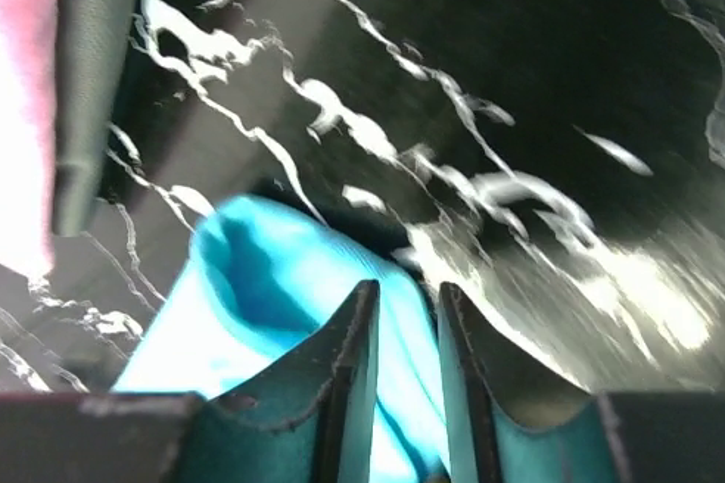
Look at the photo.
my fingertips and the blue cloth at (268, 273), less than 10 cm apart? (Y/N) Y.
